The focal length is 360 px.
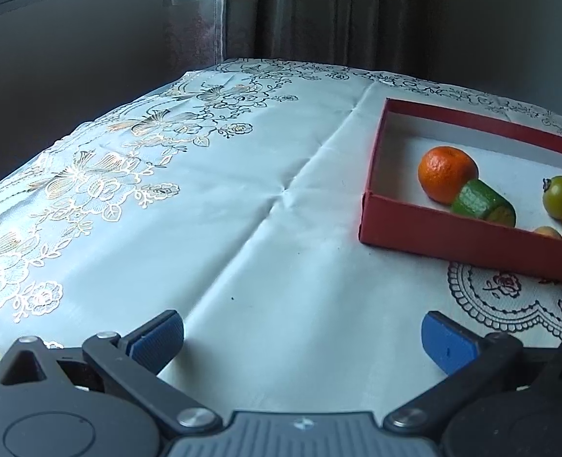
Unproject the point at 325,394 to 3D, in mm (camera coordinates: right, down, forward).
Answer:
(17, 67, 136)

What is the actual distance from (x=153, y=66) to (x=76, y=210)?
0.613 metres

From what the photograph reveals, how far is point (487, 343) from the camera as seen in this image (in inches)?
3.66

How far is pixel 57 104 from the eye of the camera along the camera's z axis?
2.055ft

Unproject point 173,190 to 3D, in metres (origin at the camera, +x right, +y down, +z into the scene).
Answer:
(-0.080, -0.028, 0.260)

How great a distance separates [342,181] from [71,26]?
68.1 cm

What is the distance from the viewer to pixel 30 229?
0.221 meters

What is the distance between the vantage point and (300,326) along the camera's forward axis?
164mm

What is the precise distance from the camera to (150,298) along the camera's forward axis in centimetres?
17.7

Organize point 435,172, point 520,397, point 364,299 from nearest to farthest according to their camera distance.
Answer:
point 520,397, point 364,299, point 435,172

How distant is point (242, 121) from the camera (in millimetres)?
363

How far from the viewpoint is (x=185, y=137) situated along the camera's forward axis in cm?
33.3

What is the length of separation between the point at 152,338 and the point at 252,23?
691 millimetres

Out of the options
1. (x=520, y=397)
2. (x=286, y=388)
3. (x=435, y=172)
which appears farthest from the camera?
(x=435, y=172)

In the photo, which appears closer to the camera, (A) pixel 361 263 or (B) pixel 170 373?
(B) pixel 170 373

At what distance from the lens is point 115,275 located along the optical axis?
7.43 inches

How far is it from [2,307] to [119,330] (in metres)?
0.084

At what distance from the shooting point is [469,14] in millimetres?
942

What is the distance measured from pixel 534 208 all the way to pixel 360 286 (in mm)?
172

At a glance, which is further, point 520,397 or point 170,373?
point 170,373

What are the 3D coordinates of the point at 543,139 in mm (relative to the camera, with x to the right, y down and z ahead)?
(265, -90, 290)

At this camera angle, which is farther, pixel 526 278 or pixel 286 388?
pixel 526 278

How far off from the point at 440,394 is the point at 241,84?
0.479 metres
